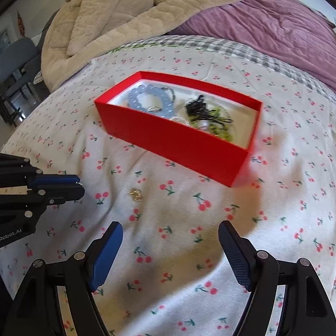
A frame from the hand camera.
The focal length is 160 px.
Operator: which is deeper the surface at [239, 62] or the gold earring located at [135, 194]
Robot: The surface at [239, 62] is further away.
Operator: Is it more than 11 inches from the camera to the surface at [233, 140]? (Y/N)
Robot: N
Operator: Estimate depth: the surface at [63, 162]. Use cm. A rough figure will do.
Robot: 19 centimetres.
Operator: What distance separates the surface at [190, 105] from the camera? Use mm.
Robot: 160 millimetres from the camera.
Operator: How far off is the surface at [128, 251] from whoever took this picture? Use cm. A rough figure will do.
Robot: Around 13 centimetres.
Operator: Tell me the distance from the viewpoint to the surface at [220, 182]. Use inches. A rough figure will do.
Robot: Close to 6 inches.
